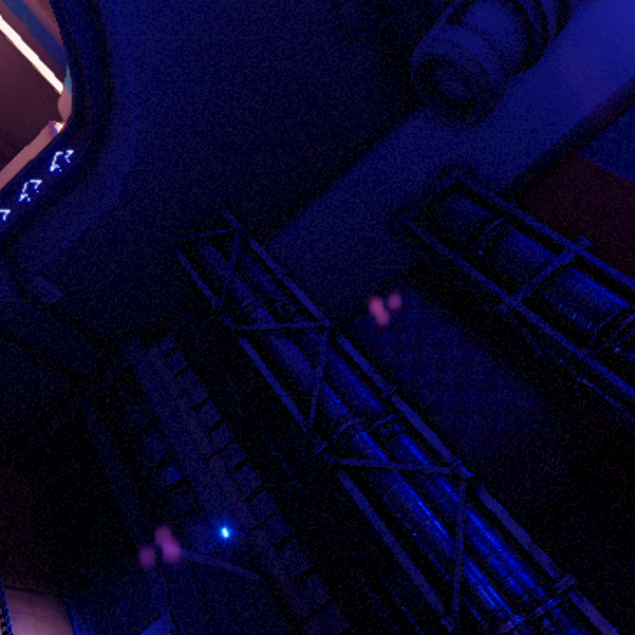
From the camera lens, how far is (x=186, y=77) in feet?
51.9

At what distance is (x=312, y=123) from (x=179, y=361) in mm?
8430

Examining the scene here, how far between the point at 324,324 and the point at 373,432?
2.84 meters

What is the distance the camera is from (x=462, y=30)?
15.4 metres

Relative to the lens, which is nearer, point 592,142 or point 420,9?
point 420,9

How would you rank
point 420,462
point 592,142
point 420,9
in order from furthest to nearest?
point 592,142
point 420,9
point 420,462

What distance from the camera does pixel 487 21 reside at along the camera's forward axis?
1564cm

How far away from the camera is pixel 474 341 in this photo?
57.2 feet

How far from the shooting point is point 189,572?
9.14 metres

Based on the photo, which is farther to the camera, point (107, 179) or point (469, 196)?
point (469, 196)

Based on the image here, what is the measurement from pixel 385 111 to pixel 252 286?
7512 mm

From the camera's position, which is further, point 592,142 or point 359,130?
point 592,142

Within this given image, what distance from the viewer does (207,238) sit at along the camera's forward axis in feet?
59.3

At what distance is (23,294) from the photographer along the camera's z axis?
53.6 feet

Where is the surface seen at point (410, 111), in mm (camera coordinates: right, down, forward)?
(3024, -6635, 20338)

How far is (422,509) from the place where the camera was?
1050cm

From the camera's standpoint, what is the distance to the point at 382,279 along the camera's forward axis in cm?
1992

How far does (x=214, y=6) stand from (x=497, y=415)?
42.6 ft

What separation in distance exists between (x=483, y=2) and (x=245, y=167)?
749 centimetres

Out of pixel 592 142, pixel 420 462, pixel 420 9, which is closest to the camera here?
pixel 420 462

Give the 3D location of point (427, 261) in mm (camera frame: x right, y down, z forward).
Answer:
(3613, -1672, 19405)

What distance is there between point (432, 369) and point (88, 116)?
13.6 meters

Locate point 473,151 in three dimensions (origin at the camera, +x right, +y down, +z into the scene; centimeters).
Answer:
(508, -525, 2001)
